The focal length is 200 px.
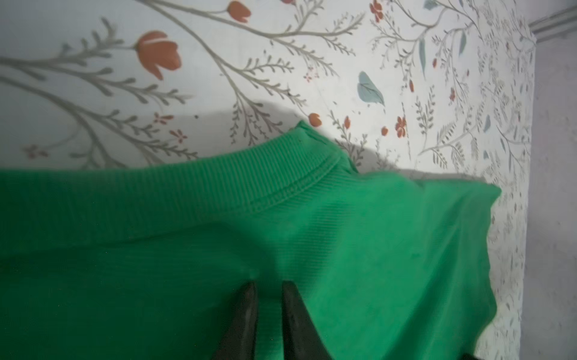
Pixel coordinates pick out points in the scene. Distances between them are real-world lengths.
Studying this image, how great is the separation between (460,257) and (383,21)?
0.776ft

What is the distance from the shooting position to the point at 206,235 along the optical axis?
8.5 centimetres

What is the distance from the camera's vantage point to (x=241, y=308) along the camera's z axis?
0.253ft

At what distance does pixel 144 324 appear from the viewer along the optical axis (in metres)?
0.076

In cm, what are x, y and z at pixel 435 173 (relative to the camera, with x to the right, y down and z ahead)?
(15.3, -0.5, 19.0)

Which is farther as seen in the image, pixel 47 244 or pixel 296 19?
pixel 296 19

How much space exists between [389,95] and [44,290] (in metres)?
0.204

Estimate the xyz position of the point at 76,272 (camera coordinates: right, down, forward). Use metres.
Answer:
(-0.065, 0.029, 0.067)

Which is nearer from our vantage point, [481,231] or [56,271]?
[56,271]

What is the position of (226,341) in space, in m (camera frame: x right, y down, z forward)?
(-0.014, 0.046, 0.061)

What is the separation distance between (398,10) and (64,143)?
0.217 m

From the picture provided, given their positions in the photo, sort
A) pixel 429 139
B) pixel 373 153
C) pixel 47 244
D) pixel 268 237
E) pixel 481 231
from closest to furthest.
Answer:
pixel 47 244, pixel 268 237, pixel 373 153, pixel 429 139, pixel 481 231

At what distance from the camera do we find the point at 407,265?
0.164m

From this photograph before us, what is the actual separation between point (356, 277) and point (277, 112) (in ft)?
0.349

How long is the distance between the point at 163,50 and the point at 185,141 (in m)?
0.033

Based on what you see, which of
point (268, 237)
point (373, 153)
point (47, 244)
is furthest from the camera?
point (373, 153)

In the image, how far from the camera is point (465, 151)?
22.4cm

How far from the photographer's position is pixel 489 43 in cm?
25.0

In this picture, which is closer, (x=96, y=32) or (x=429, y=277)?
(x=96, y=32)

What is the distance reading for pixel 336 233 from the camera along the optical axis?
11.5 centimetres

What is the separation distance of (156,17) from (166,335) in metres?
0.116

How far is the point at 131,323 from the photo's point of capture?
0.074 m

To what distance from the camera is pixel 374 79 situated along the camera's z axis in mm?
142
